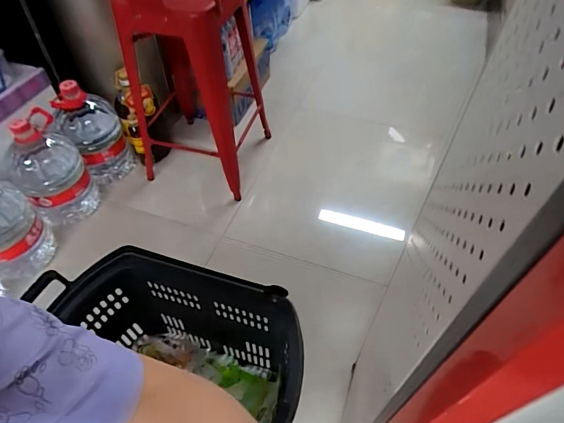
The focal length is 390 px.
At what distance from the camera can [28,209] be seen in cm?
118.4

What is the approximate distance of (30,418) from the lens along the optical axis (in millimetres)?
201

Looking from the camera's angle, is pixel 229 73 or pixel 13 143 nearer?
pixel 13 143

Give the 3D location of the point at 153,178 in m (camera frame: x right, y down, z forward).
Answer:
(-0.503, -0.129, 1.499)

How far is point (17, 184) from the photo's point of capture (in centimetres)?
114.9

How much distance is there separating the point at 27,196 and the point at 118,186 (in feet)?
1.105

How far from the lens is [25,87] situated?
1.208m

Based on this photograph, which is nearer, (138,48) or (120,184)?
(138,48)

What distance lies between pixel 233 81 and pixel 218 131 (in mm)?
269

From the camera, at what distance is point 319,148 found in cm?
175.5

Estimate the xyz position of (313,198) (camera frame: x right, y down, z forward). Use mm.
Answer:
(165, -70, 2039)

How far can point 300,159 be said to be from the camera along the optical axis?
1.816 meters

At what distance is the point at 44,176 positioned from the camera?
46.88 inches

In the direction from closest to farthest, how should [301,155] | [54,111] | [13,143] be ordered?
[13,143] < [54,111] < [301,155]

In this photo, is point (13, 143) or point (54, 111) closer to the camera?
point (13, 143)

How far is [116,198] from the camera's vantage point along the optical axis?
4.619ft

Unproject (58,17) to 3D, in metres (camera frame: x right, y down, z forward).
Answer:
(-0.773, -0.670, 1.323)

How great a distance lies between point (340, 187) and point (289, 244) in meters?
0.500

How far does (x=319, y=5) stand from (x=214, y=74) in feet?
4.561

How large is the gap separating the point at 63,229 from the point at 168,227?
42.2 cm

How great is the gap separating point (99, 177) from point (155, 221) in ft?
0.948

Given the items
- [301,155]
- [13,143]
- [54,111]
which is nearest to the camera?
[13,143]

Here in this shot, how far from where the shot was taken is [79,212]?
1.362 meters
